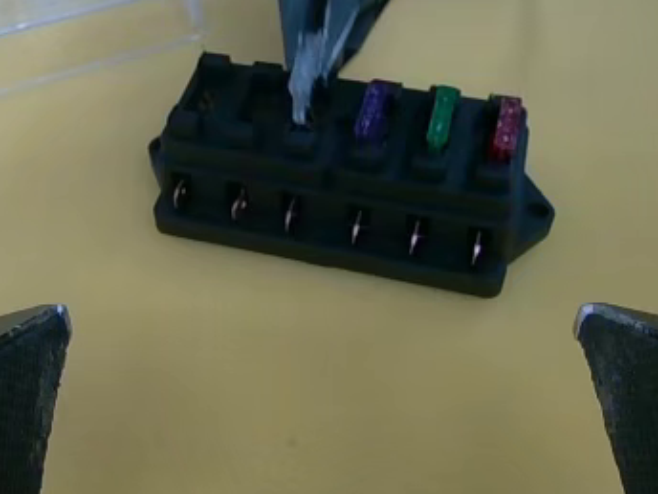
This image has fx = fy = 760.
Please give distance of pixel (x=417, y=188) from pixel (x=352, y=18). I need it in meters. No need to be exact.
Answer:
Somewhere around 0.05 m.
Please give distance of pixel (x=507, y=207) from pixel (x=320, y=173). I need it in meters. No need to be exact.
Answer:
Somewhere around 0.05 m.
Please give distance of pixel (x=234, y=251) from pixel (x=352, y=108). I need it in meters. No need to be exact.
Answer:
Somewhere around 0.05 m.
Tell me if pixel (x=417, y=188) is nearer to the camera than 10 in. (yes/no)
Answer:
yes
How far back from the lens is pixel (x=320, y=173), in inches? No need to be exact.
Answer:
That's 7 in.
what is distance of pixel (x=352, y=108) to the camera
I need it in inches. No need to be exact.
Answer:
About 8 in from the camera.
